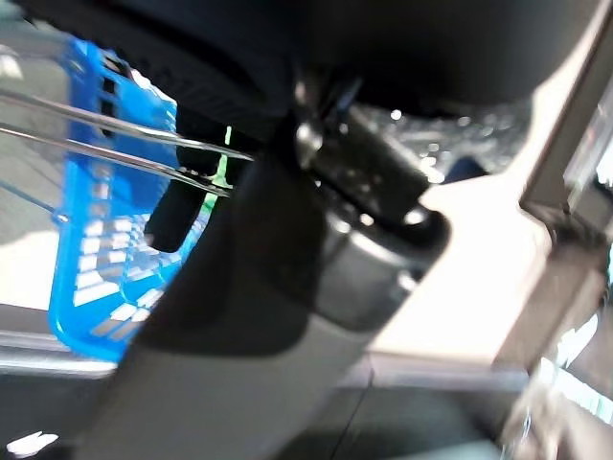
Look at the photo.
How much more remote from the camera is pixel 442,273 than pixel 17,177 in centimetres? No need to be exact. 44
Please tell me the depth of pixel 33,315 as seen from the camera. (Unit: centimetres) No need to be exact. 48
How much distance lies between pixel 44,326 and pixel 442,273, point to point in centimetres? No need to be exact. 93
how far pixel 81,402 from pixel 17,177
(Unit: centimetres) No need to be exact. 35
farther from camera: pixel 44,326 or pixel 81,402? pixel 44,326
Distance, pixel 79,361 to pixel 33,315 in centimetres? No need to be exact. 14
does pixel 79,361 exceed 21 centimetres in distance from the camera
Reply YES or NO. YES.
